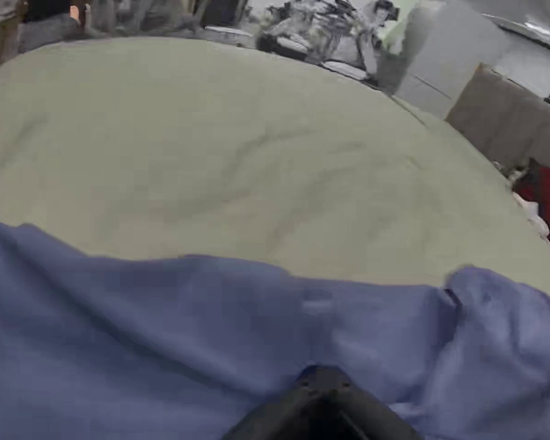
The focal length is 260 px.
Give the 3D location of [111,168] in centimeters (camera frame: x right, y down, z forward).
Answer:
(-13.3, -4.5, 18.5)

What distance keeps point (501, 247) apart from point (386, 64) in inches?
142.22

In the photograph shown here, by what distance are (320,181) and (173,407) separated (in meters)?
0.215

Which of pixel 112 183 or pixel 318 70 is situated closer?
pixel 112 183

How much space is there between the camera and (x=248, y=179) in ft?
0.704

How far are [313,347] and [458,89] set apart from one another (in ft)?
11.822

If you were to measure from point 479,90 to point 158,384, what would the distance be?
4.397 feet

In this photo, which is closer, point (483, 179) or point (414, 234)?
point (414, 234)

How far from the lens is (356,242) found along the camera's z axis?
19.4 cm

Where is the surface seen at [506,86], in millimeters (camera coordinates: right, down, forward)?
(878, -597, 670)

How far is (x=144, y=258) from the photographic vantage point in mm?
138

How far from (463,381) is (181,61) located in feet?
2.117

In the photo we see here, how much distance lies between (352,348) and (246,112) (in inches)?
11.81

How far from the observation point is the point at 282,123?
324 mm

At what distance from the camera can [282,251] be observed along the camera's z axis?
16.8 cm

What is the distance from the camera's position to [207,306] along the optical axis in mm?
115

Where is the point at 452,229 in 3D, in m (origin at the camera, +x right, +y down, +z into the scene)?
(0.213, 0.006, 0.263)

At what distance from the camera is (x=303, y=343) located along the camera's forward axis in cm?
11.6

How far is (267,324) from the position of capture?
0.381 ft

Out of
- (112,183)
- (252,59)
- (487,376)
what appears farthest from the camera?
(252,59)

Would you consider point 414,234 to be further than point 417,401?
Yes

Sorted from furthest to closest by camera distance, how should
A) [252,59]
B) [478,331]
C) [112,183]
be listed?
[252,59] > [112,183] > [478,331]

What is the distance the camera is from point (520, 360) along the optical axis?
10.2cm
